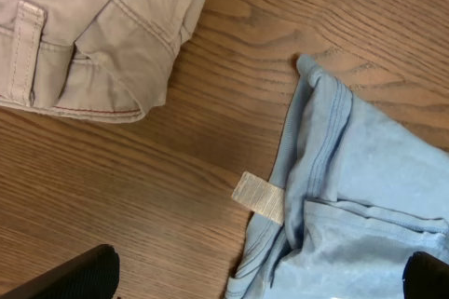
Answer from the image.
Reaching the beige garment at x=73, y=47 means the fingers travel one hundred six millimetres left, fifty-three millimetres up and one hundred six millimetres forward.
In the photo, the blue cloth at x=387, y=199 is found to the right of the gripper.
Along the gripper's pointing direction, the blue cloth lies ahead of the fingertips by one hundred thirty-seven millimetres.
